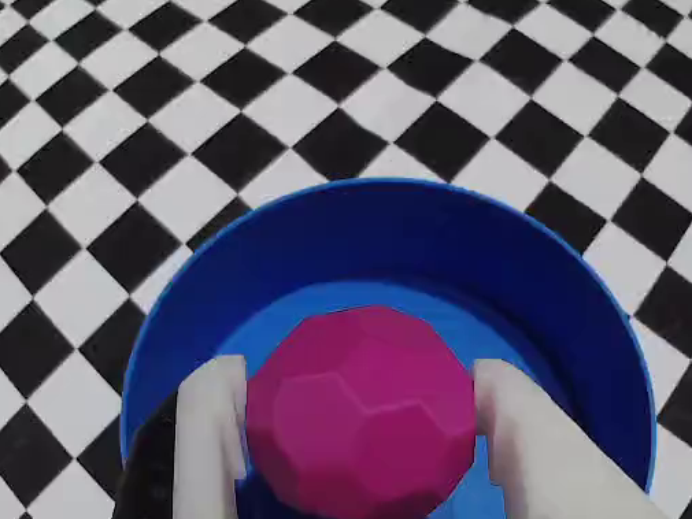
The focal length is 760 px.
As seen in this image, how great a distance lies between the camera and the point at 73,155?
0.674ft

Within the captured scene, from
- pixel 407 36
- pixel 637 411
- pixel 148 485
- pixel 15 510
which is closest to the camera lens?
pixel 148 485

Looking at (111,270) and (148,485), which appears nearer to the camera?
(148,485)

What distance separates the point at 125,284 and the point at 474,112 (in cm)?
10.8

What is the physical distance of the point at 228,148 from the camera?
205 millimetres

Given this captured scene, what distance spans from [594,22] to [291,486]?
0.615 ft

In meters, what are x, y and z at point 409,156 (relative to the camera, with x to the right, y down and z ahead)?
(0.017, -0.028, 0.202)

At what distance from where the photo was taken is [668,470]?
0.520ft

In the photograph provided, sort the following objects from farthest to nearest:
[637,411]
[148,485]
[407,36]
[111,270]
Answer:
[407,36], [111,270], [637,411], [148,485]

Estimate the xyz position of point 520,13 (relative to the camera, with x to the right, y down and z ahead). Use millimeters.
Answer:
(56, -81, 230)

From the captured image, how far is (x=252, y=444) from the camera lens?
117 millimetres

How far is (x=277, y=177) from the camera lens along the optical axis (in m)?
0.200

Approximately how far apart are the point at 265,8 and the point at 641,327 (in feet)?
0.499

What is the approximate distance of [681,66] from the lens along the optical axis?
220 millimetres

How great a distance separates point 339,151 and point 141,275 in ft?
0.207

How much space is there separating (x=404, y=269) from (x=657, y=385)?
0.069 m

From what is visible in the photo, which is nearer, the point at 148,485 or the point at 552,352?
the point at 148,485

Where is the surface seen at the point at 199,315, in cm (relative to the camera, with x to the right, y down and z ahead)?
(-3.2, 1.2, 15.9)

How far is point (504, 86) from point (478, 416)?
13.0cm

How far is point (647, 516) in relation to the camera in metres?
0.075

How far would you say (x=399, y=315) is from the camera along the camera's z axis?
0.123 meters

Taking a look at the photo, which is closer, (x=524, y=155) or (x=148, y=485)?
(x=148, y=485)

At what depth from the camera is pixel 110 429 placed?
16.7cm
